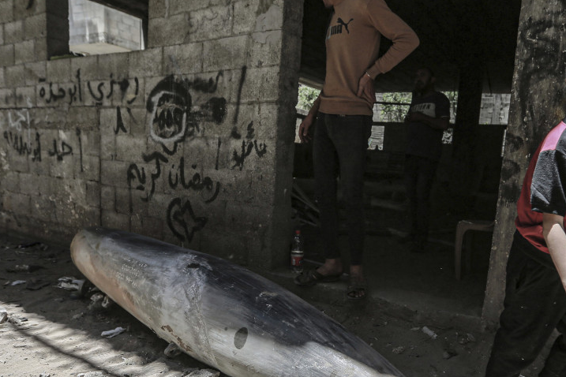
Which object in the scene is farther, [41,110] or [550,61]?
[41,110]

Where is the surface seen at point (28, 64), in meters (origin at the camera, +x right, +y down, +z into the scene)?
(-2.90, -1.40, 5.41)

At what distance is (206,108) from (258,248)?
127 cm

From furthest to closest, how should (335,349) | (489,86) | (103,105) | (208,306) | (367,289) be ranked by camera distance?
1. (489,86)
2. (103,105)
3. (367,289)
4. (208,306)
5. (335,349)

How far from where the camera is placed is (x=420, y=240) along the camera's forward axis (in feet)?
13.5

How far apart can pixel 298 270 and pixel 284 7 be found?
6.41 ft

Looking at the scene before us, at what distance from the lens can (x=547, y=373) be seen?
1.65 m

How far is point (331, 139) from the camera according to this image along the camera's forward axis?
2.97 meters

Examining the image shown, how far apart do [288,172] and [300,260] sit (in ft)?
2.31

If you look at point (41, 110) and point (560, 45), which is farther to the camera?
point (41, 110)

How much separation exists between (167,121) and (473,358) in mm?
3169

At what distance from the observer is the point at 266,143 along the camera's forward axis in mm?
3299

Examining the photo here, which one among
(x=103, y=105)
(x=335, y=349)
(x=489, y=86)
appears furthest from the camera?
(x=489, y=86)

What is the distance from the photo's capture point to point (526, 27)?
233cm

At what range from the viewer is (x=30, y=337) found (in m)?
2.86

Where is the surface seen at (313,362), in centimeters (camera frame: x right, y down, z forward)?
(14, 79, 185)

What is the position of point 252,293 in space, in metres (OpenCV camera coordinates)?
(-0.16, 0.57, 2.25)

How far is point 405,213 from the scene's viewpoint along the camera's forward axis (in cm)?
541

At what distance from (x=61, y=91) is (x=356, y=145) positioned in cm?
371

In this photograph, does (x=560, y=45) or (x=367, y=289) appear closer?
(x=560, y=45)

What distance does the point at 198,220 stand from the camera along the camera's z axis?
3754 millimetres

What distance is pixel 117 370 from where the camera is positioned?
2421mm

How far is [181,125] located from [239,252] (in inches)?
49.8
